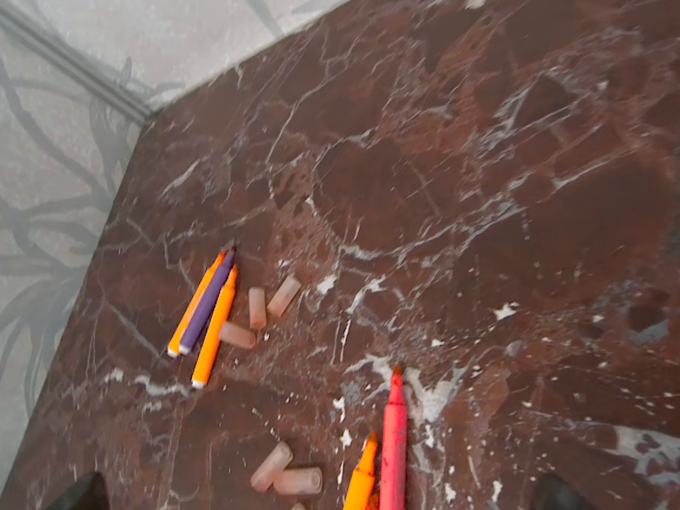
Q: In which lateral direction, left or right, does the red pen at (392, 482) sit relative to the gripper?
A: Right
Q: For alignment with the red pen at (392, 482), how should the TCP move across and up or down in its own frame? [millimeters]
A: Right: 52 millimeters, down: 161 millimeters
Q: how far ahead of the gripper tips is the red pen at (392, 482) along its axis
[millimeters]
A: 119 millimeters
